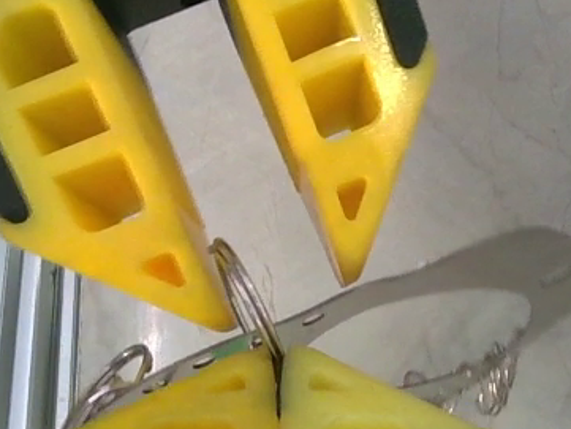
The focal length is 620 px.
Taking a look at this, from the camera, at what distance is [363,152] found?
0.314ft

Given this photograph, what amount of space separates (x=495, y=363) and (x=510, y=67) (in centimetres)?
14.3

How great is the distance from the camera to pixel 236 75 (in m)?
0.330

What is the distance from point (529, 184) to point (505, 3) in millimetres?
103

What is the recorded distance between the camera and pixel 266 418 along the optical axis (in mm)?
73

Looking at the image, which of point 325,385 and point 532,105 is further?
point 532,105

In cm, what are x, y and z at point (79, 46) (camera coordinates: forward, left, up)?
(9.0, 3.1, 2.5)

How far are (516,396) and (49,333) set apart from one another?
0.209m

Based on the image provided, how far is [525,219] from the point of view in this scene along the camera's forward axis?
0.913 feet

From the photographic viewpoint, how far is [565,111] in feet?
0.960

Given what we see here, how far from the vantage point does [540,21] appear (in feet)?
1.023

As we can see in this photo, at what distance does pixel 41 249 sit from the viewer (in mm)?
93

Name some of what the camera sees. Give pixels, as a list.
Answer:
- keyring (244, 304)

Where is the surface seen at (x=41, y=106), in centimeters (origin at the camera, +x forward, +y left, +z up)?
(9.1, 3.6, 1.6)

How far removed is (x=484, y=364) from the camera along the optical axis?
26.0cm

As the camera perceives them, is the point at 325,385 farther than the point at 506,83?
No

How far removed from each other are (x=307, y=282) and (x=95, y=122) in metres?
0.196

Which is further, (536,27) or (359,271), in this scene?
(536,27)
